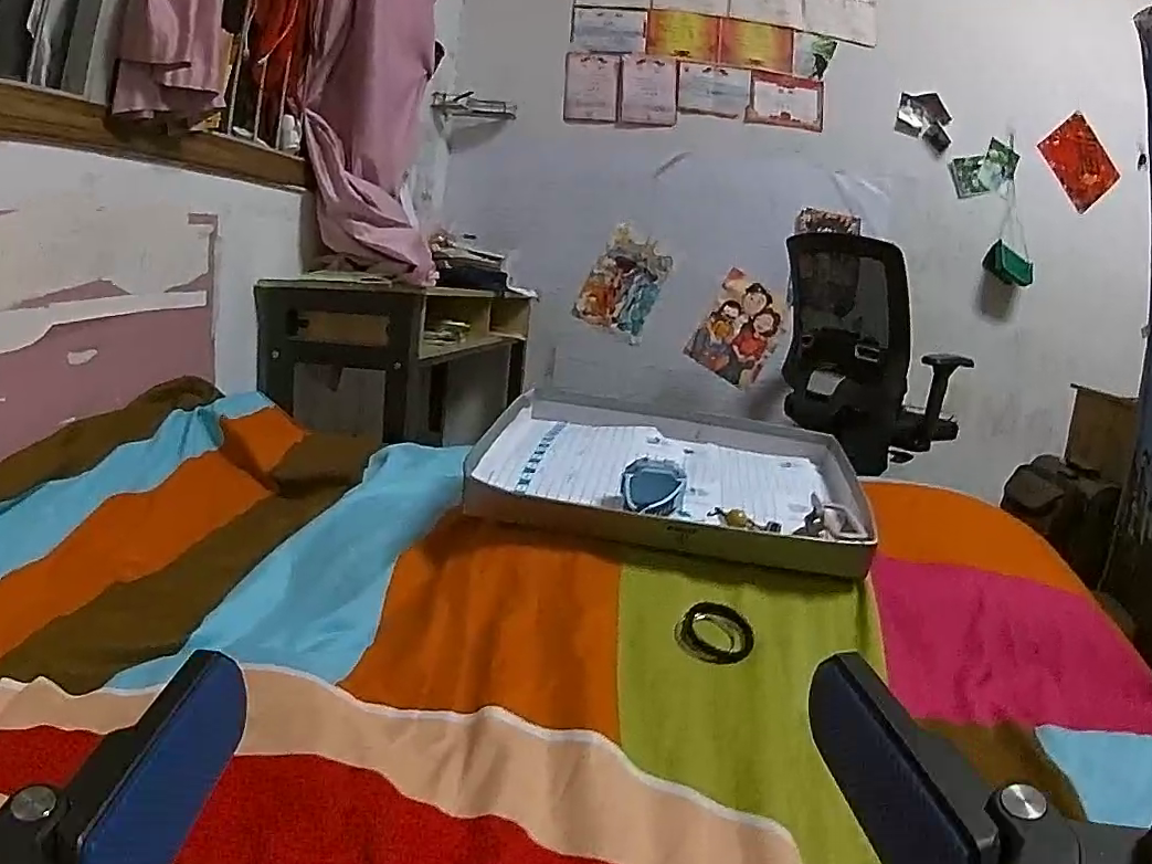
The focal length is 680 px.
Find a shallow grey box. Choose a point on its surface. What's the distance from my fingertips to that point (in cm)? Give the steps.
Where the fingertips would meet: at (528, 639), depth ≈ 13.1 cm
Shallow grey box: at (762, 549), depth ≈ 50.1 cm
Ahead = object depth − fingertip depth = 50.1 − 13.1 = 37.0 cm
Right of the fingertips ≈ 18.1 cm
Down from the fingertips ≈ 3.2 cm
Total distance = √(ahead² + right² + down²) = √(37.0² + 18.1² + 3.2²) = 41.3 cm
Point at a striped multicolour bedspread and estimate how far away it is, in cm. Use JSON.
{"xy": [505, 863], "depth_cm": 28.1}
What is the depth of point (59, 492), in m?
0.717
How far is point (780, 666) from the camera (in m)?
0.435
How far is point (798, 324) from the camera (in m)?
1.992
